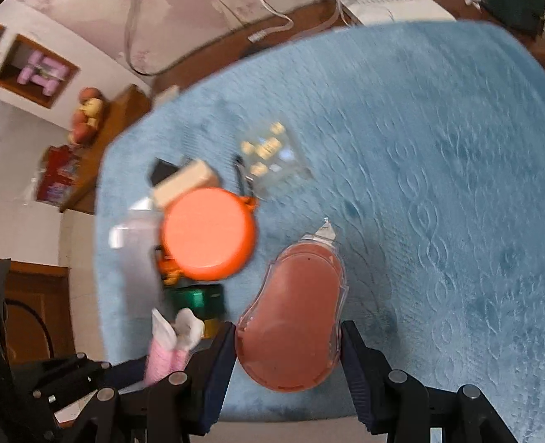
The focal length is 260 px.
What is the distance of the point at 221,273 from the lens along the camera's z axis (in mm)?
197

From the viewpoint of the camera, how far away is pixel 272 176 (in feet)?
0.66

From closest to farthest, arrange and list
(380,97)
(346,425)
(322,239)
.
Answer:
1. (322,239)
2. (346,425)
3. (380,97)

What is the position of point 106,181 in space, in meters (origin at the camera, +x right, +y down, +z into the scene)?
(-0.266, -0.074, 0.349)

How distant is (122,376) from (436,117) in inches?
12.71

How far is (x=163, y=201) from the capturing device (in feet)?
0.71

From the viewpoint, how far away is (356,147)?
20.5 cm

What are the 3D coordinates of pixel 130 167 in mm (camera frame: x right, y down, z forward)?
(-201, -83, 324)

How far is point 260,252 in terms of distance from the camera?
216mm

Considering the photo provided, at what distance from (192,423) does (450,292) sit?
18.3 centimetres

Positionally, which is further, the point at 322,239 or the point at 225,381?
the point at 322,239

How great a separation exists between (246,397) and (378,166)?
9.02 inches

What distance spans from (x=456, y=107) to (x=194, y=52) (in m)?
1.07

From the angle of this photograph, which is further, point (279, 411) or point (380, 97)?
point (380, 97)

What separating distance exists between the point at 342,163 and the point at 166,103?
0.909 feet

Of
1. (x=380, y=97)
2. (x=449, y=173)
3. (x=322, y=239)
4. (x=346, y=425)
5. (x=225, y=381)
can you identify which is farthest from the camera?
(x=380, y=97)

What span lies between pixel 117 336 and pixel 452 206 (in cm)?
39.7

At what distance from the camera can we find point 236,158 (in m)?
0.25

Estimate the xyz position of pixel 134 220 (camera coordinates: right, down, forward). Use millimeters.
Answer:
(-112, -5, 188)

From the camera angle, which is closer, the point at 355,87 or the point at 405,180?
the point at 405,180

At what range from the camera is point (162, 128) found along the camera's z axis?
0.32 m

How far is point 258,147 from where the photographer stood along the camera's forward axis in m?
0.21

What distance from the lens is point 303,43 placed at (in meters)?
0.26
